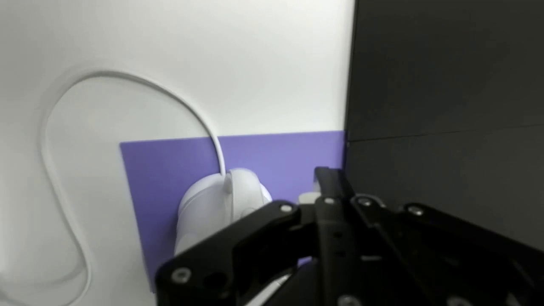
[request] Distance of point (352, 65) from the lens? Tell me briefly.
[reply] From where the picture was taken, point (352, 65) is about 39.0 centimeters away.
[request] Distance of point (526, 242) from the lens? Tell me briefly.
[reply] From where the picture was taken, point (526, 242) is about 58.8 centimeters away.
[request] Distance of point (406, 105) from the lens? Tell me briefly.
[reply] From where the picture was taken, point (406, 105) is about 42.7 centimeters away.
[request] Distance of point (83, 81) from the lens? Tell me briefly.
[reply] From where the picture was taken, point (83, 81) is about 35.2 centimeters away.
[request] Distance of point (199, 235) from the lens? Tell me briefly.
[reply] From where the picture was taken, point (199, 235) is about 32.8 centimeters away.
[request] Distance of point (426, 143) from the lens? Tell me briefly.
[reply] From where the picture was taken, point (426, 143) is about 45.7 centimeters away.
